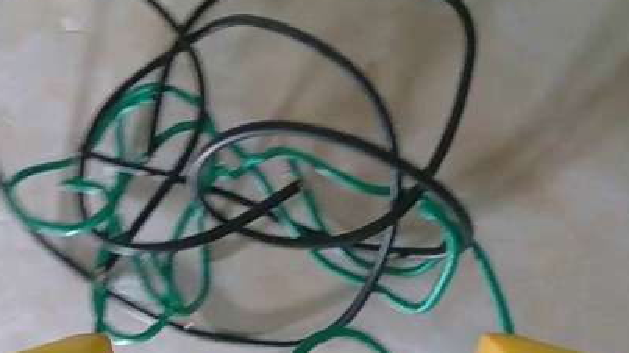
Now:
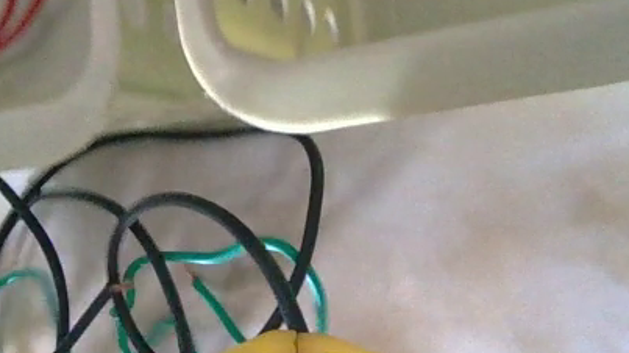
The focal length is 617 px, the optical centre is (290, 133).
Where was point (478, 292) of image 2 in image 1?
[617, 140]
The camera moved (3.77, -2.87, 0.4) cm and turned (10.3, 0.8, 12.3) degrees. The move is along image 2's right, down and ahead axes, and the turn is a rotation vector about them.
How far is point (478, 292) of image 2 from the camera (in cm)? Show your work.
In image 1: (617, 140)
Lens distortion: small
Without the rotation = (617, 140) rotated by (-10.3, -0.8, -12.3) degrees = (615, 181)
Parallax in x = 615 - 478 = 137 px
Pixels from centre = 615 - 290 = 325 px
Depth = (focal length * move right - pixels from centre * move ahead) / parallax = (617 * 3.77 - 325 * 0.4) / 137 = (2326.09 - 130) / 137 = 2196.09 / 137 = 16.0 cm
